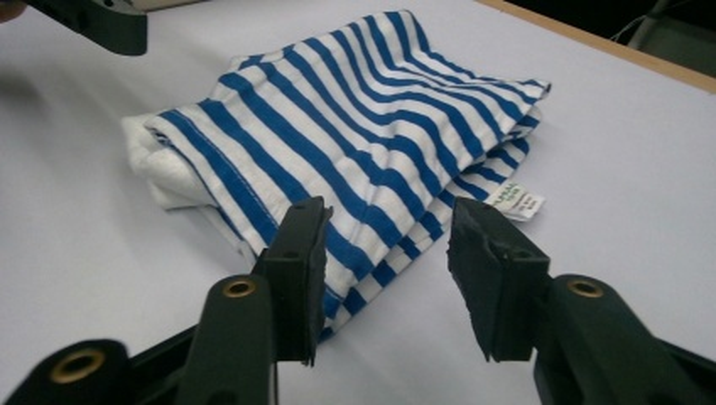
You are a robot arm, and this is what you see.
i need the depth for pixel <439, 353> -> 0.140 metres.
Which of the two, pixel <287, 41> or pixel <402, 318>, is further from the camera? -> Pixel <287, 41>.
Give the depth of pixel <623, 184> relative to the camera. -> 0.216 metres.
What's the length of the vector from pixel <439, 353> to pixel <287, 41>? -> 0.263 metres.
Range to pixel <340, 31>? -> 0.226 metres.
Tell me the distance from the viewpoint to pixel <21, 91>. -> 0.225 metres.
